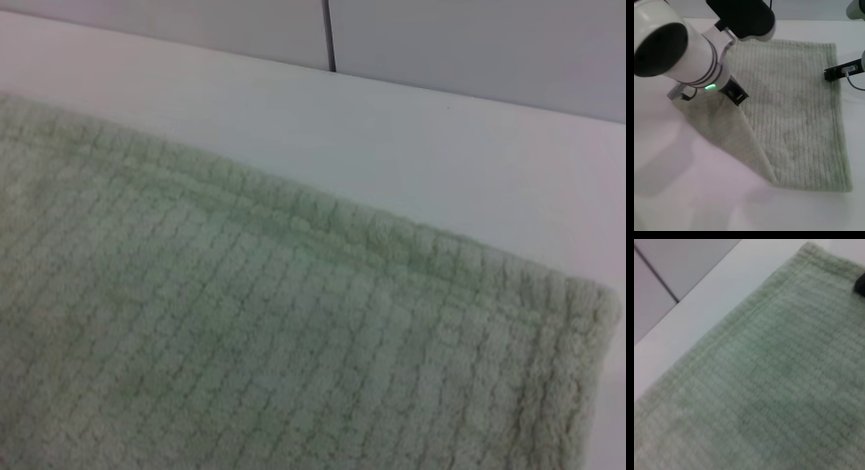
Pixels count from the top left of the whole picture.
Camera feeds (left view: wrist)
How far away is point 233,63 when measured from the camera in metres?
0.333

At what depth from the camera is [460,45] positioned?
0.889 ft

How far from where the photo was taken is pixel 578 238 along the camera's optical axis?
239 millimetres

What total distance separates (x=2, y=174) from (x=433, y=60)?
0.722 feet

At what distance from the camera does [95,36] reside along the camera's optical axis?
363 millimetres

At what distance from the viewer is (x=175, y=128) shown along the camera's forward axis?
1.004ft

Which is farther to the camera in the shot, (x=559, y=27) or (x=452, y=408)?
(x=559, y=27)

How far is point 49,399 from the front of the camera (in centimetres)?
22.3

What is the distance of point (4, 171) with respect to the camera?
301mm

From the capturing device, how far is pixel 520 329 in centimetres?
21.6

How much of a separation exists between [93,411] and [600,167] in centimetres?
22.8

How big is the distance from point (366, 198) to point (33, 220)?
0.156m

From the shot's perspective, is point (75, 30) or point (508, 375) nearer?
point (508, 375)

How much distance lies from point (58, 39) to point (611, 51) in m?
0.307

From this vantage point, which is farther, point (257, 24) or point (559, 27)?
point (257, 24)

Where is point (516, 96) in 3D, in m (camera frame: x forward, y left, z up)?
(0.282, -0.093, 0.066)

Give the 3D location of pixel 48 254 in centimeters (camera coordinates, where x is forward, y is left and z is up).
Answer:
(26.6, 12.1, -0.8)

